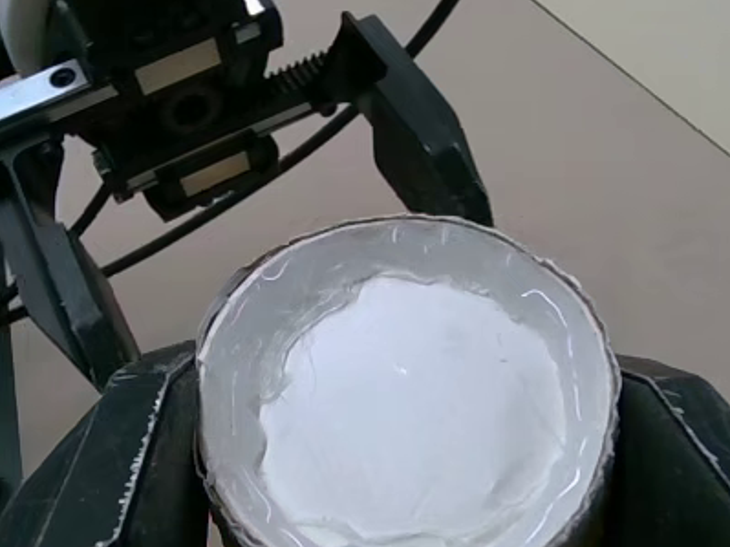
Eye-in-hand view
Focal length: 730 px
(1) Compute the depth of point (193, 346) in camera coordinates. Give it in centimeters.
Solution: About 9.7cm from the camera.
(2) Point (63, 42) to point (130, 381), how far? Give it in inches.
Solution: About 4.2in.
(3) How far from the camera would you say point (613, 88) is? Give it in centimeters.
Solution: Estimated at 46.6cm.
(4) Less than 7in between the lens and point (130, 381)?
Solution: yes
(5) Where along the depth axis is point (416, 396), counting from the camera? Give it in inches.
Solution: About 3.4in from the camera.
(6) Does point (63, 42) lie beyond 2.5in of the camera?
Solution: yes
